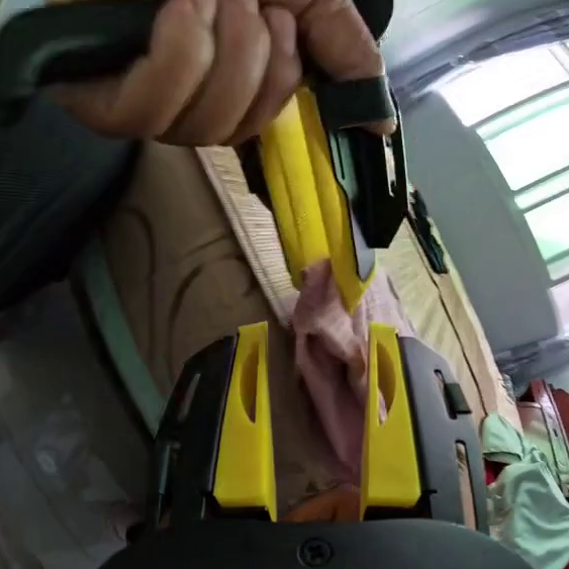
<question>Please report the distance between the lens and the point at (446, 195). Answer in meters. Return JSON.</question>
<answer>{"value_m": 2.46}</answer>
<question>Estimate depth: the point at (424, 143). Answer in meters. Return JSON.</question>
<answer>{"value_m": 2.49}</answer>
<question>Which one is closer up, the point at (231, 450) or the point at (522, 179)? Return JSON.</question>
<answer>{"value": "point at (231, 450)"}</answer>
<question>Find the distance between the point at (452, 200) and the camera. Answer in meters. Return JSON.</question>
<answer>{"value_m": 2.44}</answer>
